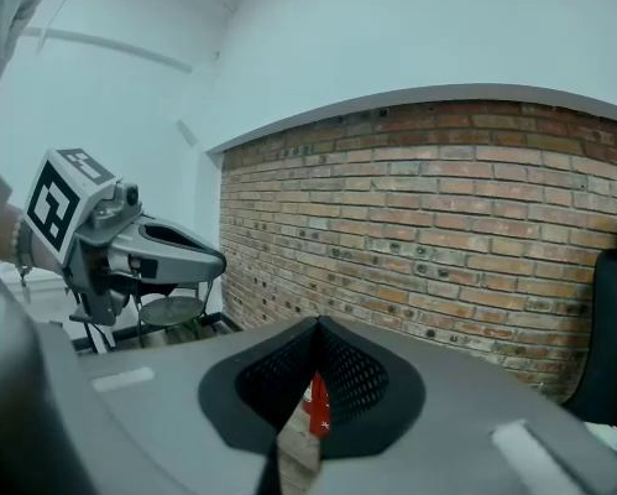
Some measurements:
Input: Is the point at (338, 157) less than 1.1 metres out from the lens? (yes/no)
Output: yes
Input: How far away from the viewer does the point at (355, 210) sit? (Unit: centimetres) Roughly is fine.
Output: Close to 72 centimetres.
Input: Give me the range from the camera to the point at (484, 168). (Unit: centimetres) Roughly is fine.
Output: The camera is 42 centimetres from the point at (484, 168).
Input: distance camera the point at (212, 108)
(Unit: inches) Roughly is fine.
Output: Estimated at 44 inches.
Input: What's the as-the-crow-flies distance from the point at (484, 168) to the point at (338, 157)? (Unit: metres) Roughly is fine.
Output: Just about 0.56 metres.
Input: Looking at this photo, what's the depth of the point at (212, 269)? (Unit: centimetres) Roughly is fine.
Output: Somewhere near 17 centimetres.
